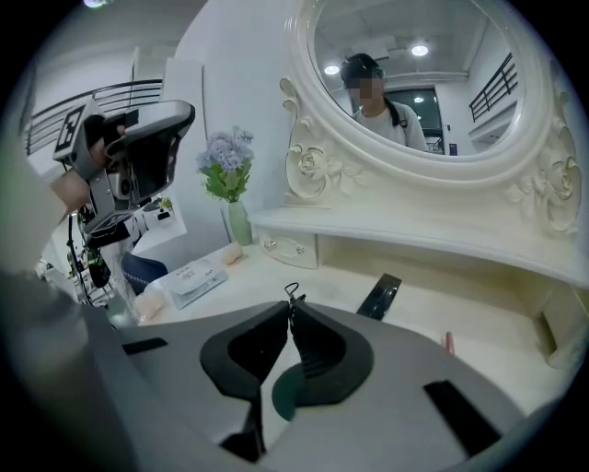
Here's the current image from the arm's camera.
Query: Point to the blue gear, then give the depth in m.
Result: No blue gear in view, so I can't say.
Query: Is there a small drawer in view?
Result: Yes.
